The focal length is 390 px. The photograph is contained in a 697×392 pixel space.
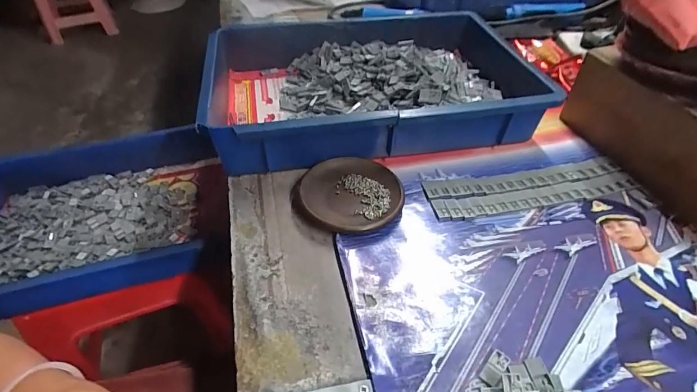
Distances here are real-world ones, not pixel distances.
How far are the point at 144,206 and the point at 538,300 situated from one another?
0.591 metres

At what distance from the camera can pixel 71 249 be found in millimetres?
577

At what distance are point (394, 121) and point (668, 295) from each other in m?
0.309

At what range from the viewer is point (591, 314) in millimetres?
344

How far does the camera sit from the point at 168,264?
52.8 cm

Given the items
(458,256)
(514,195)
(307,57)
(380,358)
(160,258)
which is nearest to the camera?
(380,358)

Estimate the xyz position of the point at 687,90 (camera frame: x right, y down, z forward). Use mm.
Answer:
(362, -113, 413)

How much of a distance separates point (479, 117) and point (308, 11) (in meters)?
0.563

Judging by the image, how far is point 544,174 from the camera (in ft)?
1.543

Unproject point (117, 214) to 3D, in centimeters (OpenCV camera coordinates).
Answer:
(-37.4, 3.1, 62.8)

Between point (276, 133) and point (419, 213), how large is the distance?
0.587ft

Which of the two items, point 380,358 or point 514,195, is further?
point 514,195

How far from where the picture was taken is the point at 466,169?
0.477 meters

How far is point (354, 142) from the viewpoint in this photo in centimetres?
45.1

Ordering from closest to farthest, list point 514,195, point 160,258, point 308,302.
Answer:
point 308,302 → point 514,195 → point 160,258

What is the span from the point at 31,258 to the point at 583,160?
0.776 m

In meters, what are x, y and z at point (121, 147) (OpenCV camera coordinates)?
(-0.428, -0.092, 0.731)

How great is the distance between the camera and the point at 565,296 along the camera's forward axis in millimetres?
355

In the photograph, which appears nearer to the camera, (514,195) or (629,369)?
(629,369)

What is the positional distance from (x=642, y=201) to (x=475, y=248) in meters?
0.211

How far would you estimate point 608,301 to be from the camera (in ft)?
1.158

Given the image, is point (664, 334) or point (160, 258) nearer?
point (664, 334)

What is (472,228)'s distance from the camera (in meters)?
0.412
